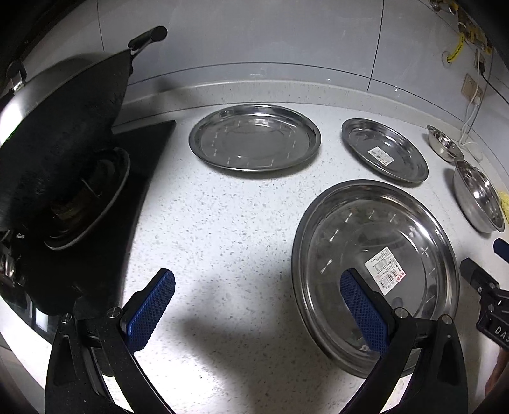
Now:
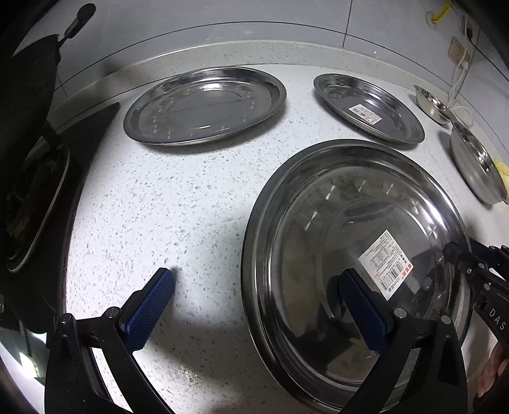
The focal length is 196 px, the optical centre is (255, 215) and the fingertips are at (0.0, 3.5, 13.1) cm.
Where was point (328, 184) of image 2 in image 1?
[347, 211]
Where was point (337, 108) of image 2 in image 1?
[357, 152]
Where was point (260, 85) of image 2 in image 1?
[300, 127]
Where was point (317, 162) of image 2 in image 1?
[341, 195]
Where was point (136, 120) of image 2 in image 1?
[198, 142]
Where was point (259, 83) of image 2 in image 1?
[299, 125]
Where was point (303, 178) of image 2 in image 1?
[331, 206]
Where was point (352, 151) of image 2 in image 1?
[367, 188]
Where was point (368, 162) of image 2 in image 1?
[379, 197]
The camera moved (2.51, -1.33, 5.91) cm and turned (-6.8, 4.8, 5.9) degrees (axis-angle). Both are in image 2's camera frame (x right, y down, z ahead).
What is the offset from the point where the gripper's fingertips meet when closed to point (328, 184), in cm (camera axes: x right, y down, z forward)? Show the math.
Same point in image 1: (347, 211)
Lens distortion: small
Corrected for the turn = (347, 211) rotated by (6.8, -4.8, -5.9) degrees = (327, 180)
Disparity in y = 180 - 184 = -4 px, too small to triangulate
Estimated depth ≈ 14.4 cm
Right of the camera ≈ 5.7 cm
Down from the camera ≈ -2.4 cm
From the fingertips = (right, down, depth) - fingertips = (5.7, -2.4, 14.4) - (0.0, 3.5, 13.1) = (5.7, -5.9, 1.3) cm
Between the fingers? no
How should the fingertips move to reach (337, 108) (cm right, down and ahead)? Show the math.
Same point in image 1: (357, 152)
Lens distortion: too large to triangulate
Estimated depth ≈ 18.3 cm
Right of the camera ≈ 9.2 cm
Down from the camera ≈ -12.1 cm
From the fingertips = (right, down, depth) - fingertips = (9.2, -12.1, 18.3) - (0.0, 3.5, 13.1) = (9.2, -15.6, 5.2) cm
Between the fingers? no
